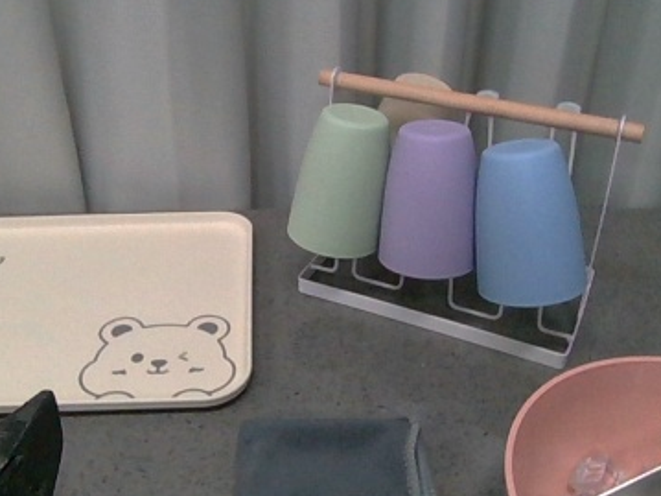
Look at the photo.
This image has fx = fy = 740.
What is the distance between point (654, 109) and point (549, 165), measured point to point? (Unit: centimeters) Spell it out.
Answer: Thirty-two centimetres.
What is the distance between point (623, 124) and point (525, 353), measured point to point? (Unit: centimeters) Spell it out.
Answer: Nineteen centimetres.
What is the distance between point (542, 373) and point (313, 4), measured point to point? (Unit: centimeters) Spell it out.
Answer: Thirty-nine centimetres.
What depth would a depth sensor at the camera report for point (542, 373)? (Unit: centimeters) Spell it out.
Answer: Fifty-seven centimetres.
